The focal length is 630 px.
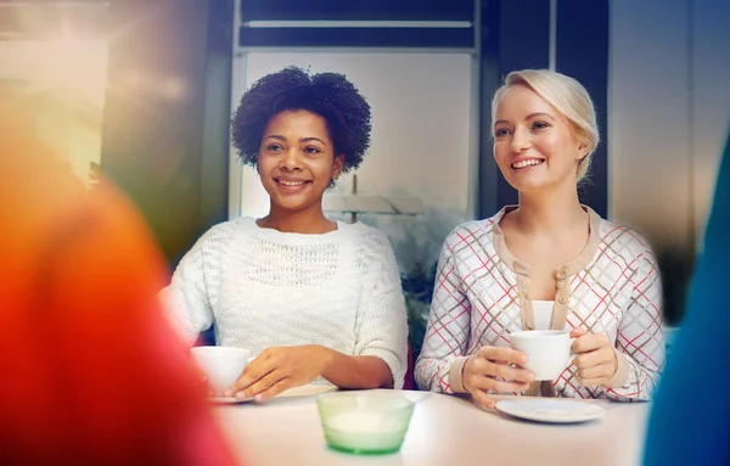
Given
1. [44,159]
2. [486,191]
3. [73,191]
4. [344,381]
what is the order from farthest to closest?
[486,191] > [344,381] > [44,159] > [73,191]

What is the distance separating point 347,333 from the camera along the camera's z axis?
1.21 meters

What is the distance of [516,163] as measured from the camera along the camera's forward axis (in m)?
1.12

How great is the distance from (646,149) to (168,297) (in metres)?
0.96

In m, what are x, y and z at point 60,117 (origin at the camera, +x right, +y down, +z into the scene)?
(-0.65, -0.25, 1.34)

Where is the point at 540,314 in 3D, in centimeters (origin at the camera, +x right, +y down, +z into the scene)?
(30, 14, 108)

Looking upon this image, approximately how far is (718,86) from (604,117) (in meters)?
0.23

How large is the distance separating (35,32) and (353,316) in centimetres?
96

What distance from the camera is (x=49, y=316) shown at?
0.34 meters

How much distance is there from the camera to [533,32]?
1259mm

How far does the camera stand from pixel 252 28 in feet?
4.29

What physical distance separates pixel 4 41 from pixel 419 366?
1167mm

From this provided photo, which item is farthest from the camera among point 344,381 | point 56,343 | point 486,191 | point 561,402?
point 486,191

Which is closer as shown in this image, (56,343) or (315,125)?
(56,343)

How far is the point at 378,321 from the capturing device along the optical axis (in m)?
1.17

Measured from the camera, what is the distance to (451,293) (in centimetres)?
114

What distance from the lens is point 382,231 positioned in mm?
1274

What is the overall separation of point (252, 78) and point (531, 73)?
21.9 inches

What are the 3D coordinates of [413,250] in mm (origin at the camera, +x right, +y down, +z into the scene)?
(97, 34, 1268)

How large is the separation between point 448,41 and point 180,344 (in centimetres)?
104

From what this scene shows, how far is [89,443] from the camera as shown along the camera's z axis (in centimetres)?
34

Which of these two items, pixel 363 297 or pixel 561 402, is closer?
pixel 561 402

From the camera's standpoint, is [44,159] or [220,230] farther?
[220,230]
